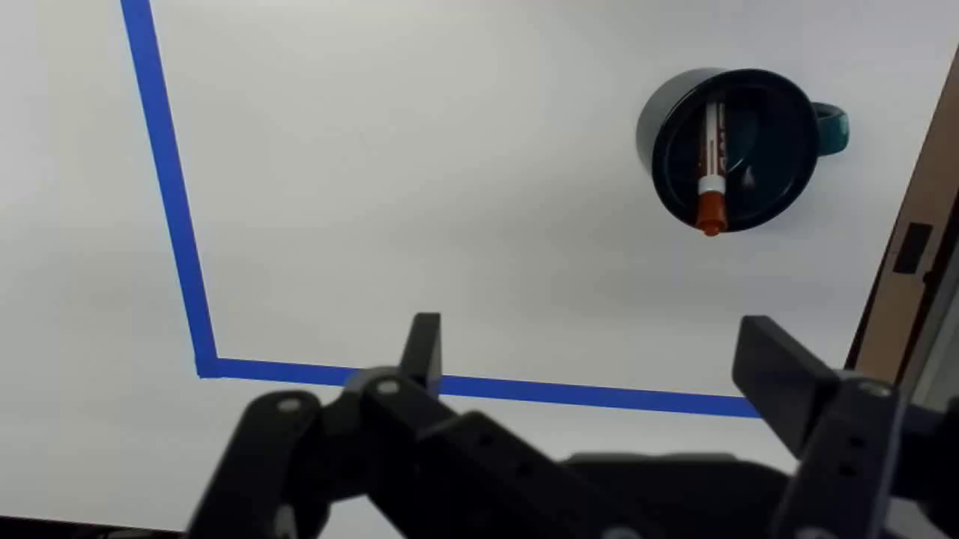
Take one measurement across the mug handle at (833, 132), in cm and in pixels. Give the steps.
Real size ≈ 3.4 cm
Edge pixels: (829, 104), (836, 153)
Size in pixels = √((836 - 829)² + (153 - 104)²) = 49 px
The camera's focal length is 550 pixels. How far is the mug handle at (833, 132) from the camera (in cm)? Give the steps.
Distance = focal length · real size / size in pixels = 550 · 3.4 / 49 = 38.2 cm
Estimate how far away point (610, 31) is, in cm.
40.9
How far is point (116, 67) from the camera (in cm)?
45.0
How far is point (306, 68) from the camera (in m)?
0.438
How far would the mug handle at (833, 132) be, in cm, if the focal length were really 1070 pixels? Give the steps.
Distance = focal length · real size / size in pixels = 1070 · 3.4 / 49 = 74.2 cm
